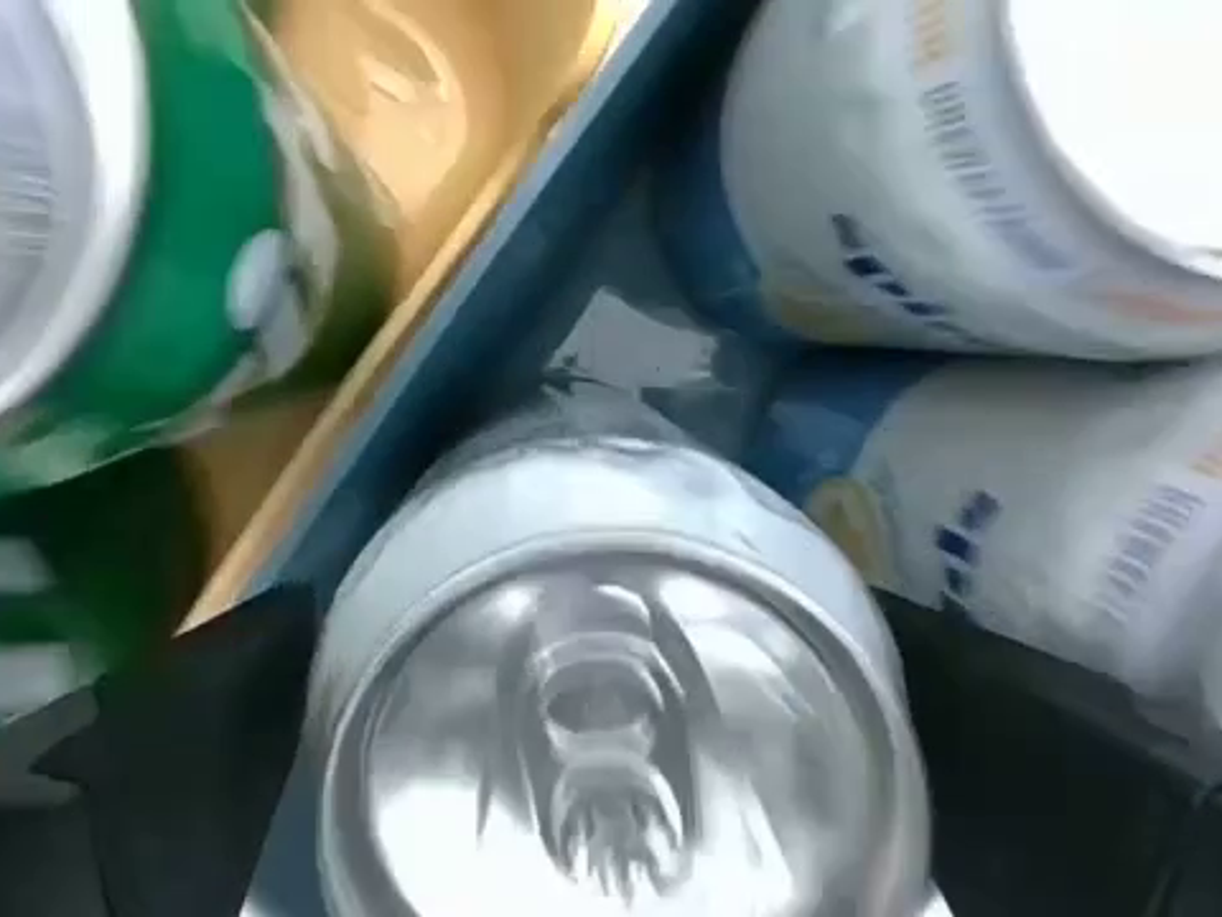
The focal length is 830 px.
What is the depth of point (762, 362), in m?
0.173
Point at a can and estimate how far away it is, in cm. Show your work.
Position in the image: (607, 683)
Edge pixels: (319, 654), (891, 651)
Size in the image = sqrt((891 - 319)^2 + (654 - 651)^2) = 572 px
True size ≈ 5.4 cm
Distance = focal length * true size / size in the image = 830 * 5.4 / 572 = 7.8 cm
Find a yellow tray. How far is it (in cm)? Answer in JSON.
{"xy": [449, 77], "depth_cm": 17.1}
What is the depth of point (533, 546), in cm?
7.4
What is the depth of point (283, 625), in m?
0.093
